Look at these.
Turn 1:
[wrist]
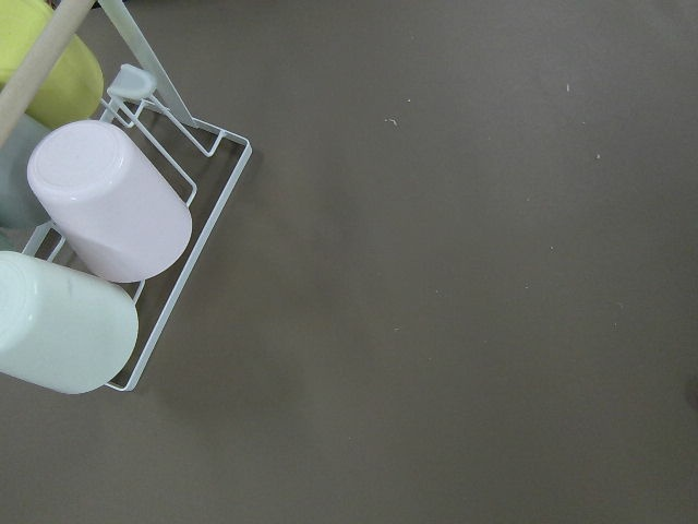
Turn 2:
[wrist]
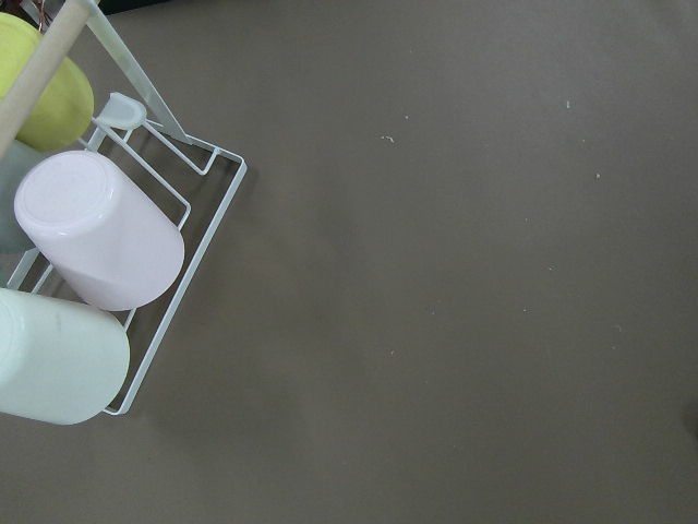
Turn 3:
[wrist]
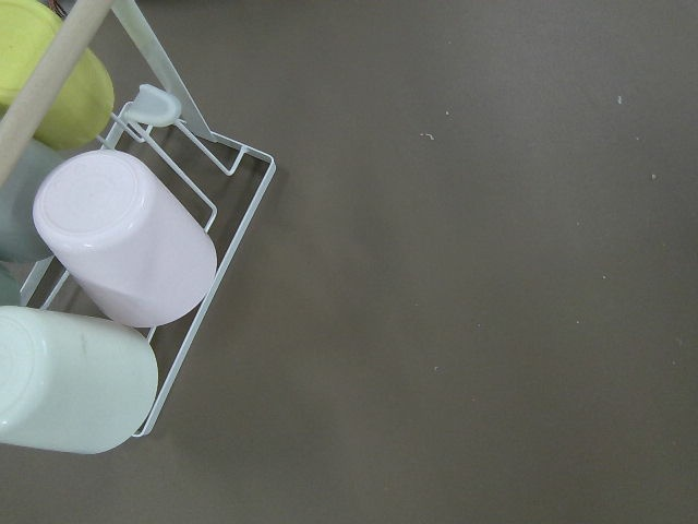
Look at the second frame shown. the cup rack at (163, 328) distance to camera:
0.405 meters
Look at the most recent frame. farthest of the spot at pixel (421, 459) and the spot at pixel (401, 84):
the spot at pixel (401, 84)
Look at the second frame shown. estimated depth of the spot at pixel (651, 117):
0.459 meters
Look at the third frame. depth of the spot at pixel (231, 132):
0.419 meters
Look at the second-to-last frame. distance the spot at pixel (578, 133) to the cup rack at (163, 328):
0.395 meters
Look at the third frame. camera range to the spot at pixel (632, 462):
0.363 meters
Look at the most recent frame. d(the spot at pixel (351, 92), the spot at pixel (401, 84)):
0.043 meters
